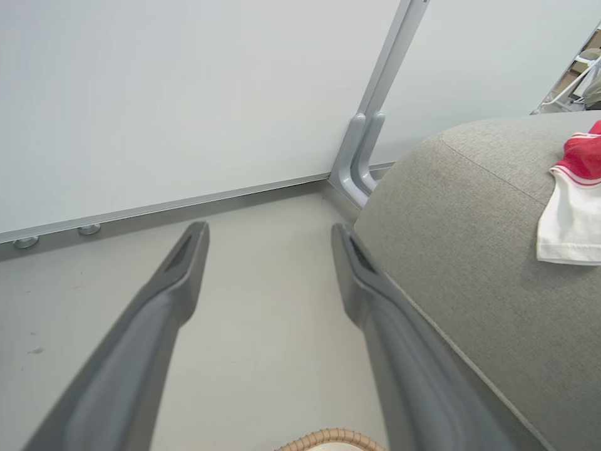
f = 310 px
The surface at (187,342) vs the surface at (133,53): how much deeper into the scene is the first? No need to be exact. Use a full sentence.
The camera's distance to the surface at (187,342) is greater than its distance to the surface at (133,53) by 10cm.

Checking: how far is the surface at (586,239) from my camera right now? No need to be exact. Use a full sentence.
The camera sees the surface at (586,239) at a depth of 33cm.

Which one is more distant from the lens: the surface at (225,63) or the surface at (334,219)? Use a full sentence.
Between the surface at (225,63) and the surface at (334,219), the one lying at greater depth is the surface at (334,219).

